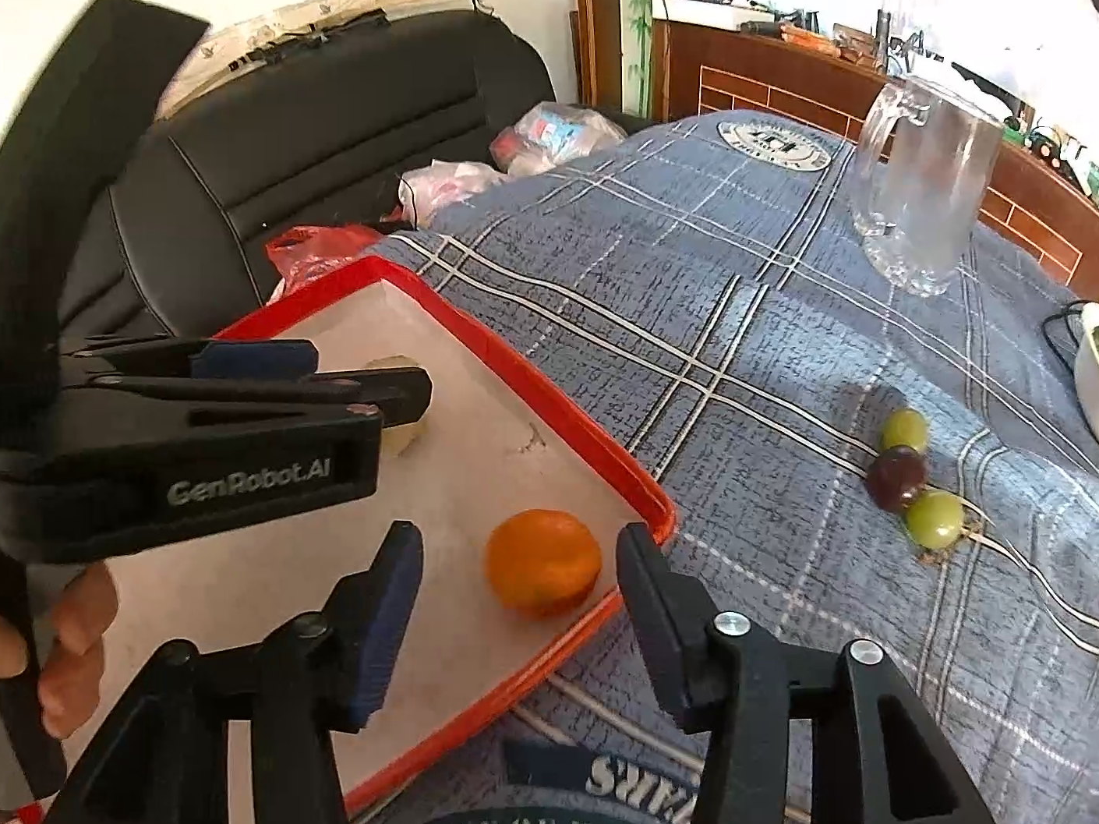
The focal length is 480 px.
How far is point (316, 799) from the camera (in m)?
0.040
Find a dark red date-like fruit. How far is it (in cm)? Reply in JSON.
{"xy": [895, 479], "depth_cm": 15.0}
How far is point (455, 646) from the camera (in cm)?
14.3
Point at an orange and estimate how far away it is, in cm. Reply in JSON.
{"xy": [544, 560], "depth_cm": 13.4}
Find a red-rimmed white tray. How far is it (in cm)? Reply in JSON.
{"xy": [505, 444], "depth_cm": 19.3}
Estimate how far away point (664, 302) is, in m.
0.225
